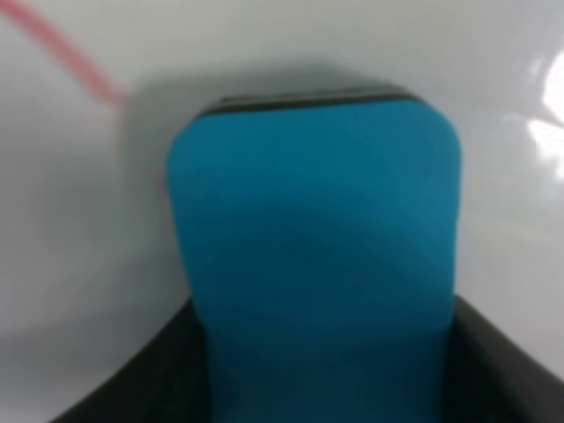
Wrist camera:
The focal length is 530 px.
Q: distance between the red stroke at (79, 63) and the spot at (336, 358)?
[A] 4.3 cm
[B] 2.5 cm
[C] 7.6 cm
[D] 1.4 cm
[C]
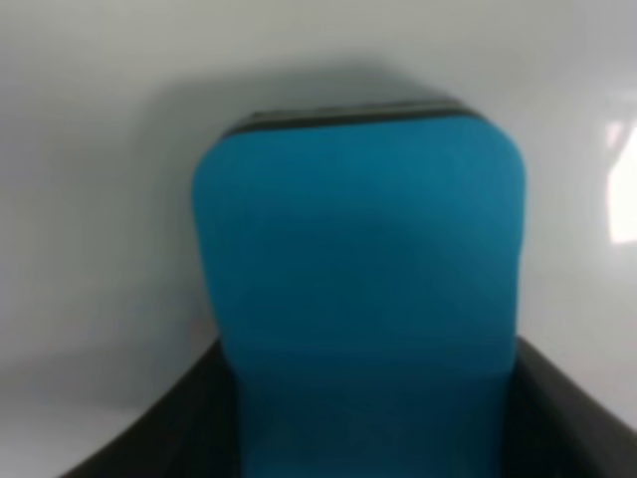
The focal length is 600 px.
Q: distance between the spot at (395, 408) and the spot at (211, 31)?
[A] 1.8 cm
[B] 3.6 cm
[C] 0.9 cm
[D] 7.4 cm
[D]
